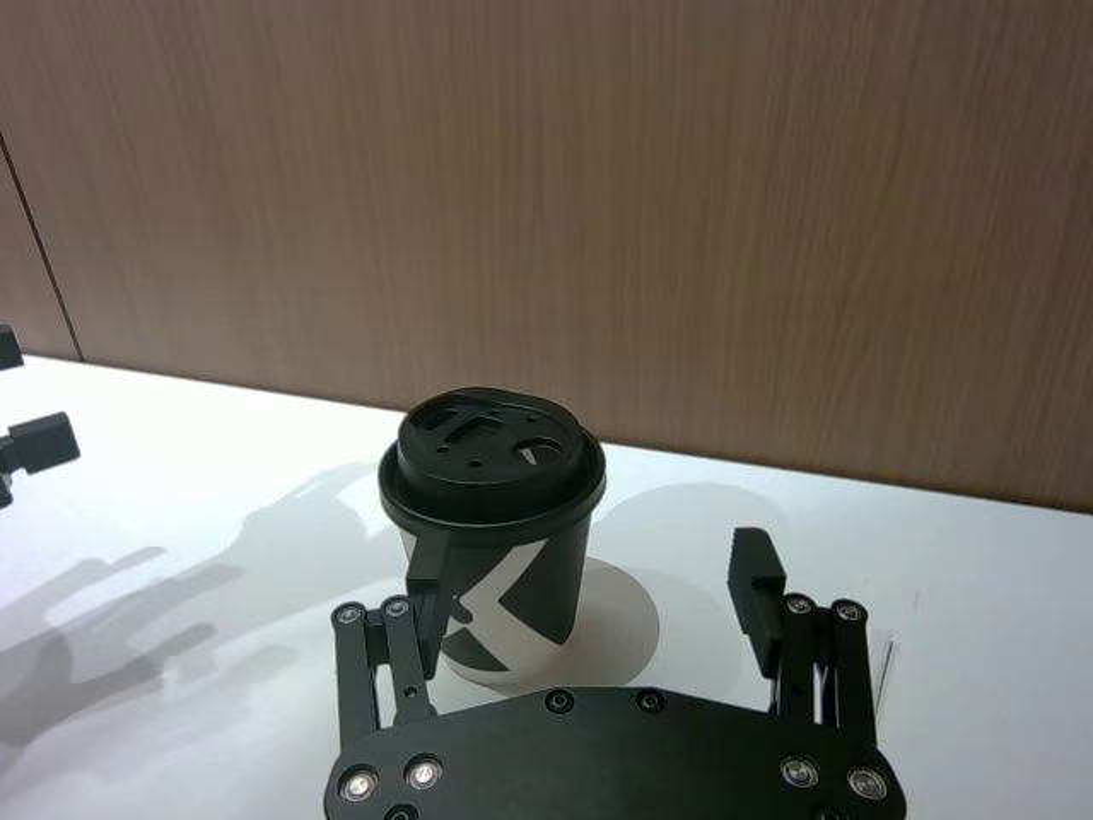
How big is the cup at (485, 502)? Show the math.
True span ≈ 11.9 cm
Edges: (449, 665), (511, 393)
Span in the image = √((511 - 449)² + (665 - 393)²) = 279 px
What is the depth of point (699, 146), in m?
0.361
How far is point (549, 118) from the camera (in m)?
0.379
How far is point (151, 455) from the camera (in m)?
0.461
